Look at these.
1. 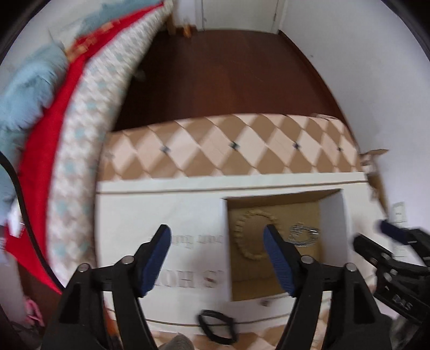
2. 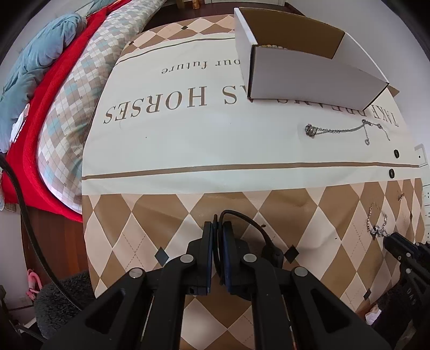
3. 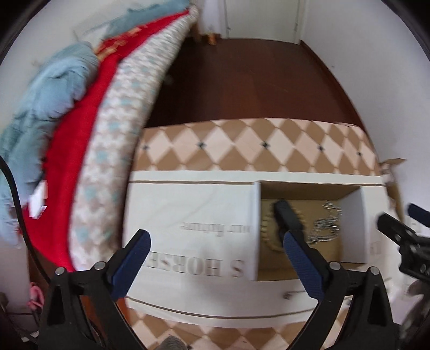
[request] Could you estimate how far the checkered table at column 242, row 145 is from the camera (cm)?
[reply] 29.4
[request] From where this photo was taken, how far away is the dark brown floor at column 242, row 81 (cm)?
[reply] 99.6
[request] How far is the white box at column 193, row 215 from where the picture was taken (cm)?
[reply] 25.8
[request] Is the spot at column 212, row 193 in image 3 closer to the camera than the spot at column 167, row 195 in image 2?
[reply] no
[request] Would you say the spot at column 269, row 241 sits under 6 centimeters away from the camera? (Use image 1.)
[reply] no
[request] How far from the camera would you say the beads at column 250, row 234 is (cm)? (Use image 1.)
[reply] 23.3
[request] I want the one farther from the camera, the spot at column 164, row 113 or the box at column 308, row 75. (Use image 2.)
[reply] spot at column 164, row 113
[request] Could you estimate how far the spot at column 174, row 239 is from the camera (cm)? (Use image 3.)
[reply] 24.7
